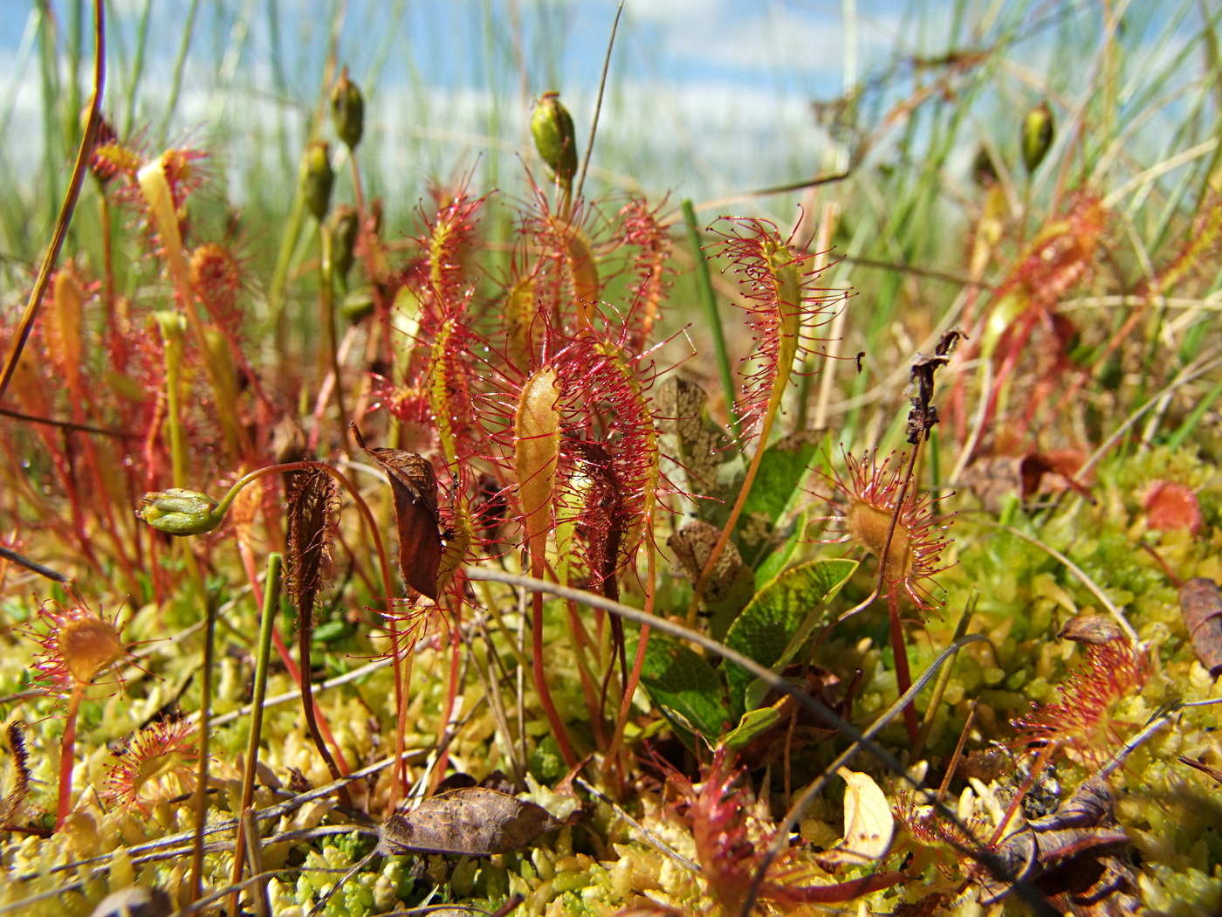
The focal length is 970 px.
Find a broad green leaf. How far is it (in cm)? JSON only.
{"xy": [782, 617], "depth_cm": 7.2}
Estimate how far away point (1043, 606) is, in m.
0.089
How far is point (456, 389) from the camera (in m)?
0.068
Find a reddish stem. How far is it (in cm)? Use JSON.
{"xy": [543, 680], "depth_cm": 6.9}
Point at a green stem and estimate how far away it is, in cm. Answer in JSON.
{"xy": [203, 752], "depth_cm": 5.6}
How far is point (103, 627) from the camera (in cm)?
6.5
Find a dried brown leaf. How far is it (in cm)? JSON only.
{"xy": [467, 825], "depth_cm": 6.7}
